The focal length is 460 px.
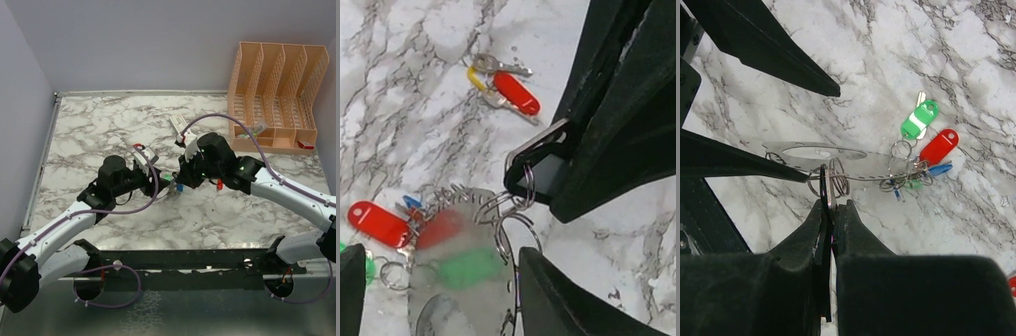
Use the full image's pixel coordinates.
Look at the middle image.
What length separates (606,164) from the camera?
14.2cm

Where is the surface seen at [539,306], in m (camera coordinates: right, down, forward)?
(0.007, 0.033, 0.108)

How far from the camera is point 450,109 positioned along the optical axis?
37.7 centimetres

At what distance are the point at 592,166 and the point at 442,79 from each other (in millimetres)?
274

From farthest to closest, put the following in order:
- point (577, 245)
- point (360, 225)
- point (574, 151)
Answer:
point (577, 245) → point (360, 225) → point (574, 151)

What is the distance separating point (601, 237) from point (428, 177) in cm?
13.9

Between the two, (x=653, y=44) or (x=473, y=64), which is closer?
(x=653, y=44)

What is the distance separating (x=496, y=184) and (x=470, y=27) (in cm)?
15.9

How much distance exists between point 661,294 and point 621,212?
0.068 meters

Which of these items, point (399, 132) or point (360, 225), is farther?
point (399, 132)

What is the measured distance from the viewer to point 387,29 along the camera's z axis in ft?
1.314

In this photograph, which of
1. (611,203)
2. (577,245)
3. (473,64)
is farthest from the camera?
(473,64)

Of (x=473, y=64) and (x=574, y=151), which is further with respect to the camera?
(x=473, y=64)

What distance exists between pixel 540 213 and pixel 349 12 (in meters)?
0.242

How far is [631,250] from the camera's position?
35.6 centimetres

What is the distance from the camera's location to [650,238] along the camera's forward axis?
364mm

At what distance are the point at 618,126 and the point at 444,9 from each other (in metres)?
0.341

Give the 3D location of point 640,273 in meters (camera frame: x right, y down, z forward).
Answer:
(0.098, 0.079, 0.348)

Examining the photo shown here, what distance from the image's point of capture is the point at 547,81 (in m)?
0.415

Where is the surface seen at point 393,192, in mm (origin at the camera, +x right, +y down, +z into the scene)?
(-84, 18, 330)

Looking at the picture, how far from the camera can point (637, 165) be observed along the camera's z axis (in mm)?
147

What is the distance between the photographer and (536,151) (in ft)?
0.437

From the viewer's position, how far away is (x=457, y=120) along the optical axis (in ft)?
1.225
